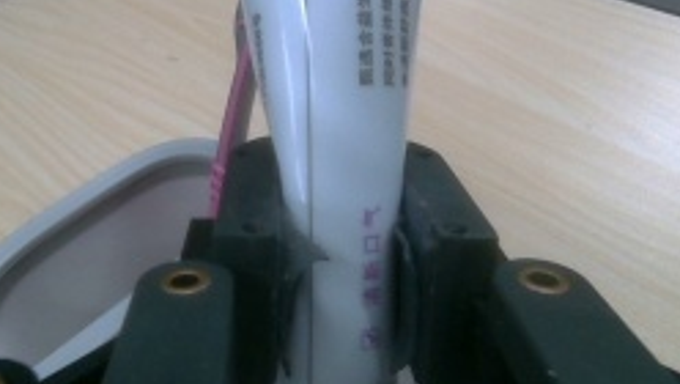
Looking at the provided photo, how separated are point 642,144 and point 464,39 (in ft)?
0.37

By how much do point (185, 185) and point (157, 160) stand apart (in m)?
0.01

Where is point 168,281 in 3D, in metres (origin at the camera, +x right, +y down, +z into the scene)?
(-0.020, 0.010, 0.070)

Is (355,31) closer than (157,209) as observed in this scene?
Yes

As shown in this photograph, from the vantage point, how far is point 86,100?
33.7 centimetres

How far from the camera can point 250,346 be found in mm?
78

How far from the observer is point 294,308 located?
0.285 ft

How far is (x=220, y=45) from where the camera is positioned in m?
0.37

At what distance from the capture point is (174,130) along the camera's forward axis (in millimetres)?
316

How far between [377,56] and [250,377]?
1.79 inches

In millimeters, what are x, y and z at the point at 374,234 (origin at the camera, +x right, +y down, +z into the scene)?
(4, 6, 86)

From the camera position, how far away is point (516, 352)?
6.6 cm

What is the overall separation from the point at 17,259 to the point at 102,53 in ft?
0.90

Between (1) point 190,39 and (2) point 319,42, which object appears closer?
(2) point 319,42

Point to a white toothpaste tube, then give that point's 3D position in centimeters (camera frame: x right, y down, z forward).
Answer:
[330,34], at (-0.1, -2.1, 7.8)

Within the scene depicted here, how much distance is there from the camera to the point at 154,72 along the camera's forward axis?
0.35 meters

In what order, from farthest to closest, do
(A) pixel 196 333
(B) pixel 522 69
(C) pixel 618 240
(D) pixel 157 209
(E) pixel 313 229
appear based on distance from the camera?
(B) pixel 522 69
(C) pixel 618 240
(D) pixel 157 209
(E) pixel 313 229
(A) pixel 196 333

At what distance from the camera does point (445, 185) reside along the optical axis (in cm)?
9.0
